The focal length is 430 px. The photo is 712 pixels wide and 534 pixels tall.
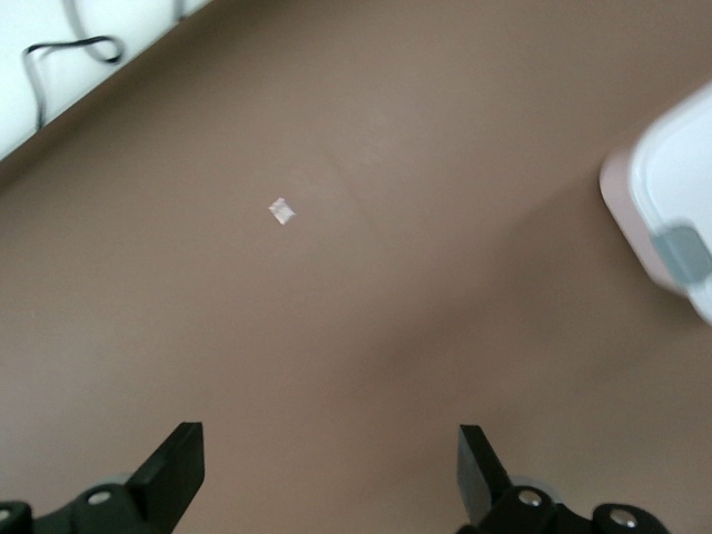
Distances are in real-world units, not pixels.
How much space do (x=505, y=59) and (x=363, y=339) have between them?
0.372m

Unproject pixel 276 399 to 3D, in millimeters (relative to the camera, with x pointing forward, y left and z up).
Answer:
(551, 106, -164)

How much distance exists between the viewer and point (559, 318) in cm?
52.6

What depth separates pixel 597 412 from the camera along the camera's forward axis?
0.536 meters

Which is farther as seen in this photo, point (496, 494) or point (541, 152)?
point (541, 152)

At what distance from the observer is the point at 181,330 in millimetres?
542

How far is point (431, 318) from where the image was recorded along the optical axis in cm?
53.3

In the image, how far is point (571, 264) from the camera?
515mm

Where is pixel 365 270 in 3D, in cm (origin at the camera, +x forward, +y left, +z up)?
(52.8, -0.7, 0.1)

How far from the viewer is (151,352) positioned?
54.7cm

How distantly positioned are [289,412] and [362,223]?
258mm

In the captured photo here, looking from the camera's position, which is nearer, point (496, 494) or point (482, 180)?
point (496, 494)

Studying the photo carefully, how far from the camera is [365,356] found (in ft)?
1.774

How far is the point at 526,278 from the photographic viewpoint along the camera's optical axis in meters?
0.521

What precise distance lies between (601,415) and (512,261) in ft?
0.743

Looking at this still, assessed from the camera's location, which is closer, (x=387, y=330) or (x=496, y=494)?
(x=496, y=494)

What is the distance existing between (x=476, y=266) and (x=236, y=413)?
0.357 m
